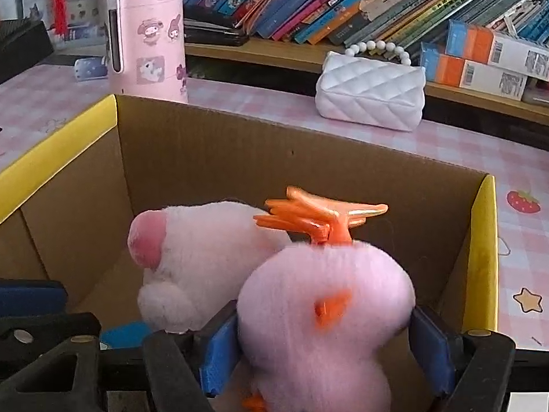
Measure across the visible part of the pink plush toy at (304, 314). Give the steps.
Real span ≈ 4.5 cm
Opposite edges: (239, 299), (393, 335)
Span in pixels = √((393 - 239)² + (335 - 299)²) = 158 px
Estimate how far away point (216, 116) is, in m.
0.238
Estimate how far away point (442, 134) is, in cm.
50.4
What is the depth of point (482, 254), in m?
0.175
